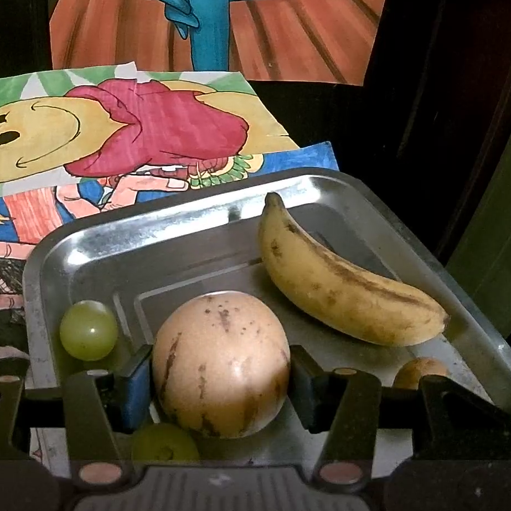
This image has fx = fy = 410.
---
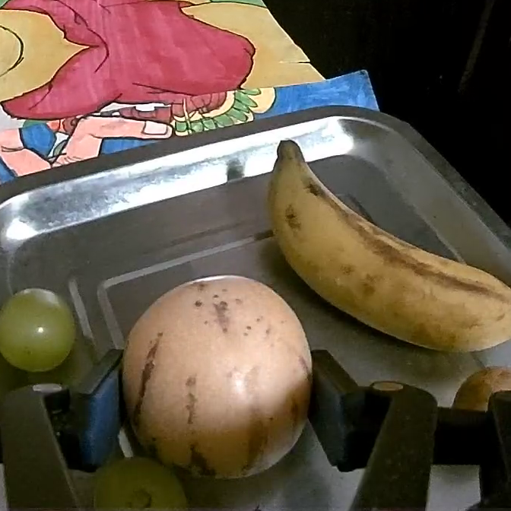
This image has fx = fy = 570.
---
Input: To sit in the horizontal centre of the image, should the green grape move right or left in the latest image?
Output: Right
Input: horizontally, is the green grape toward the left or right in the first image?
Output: Left
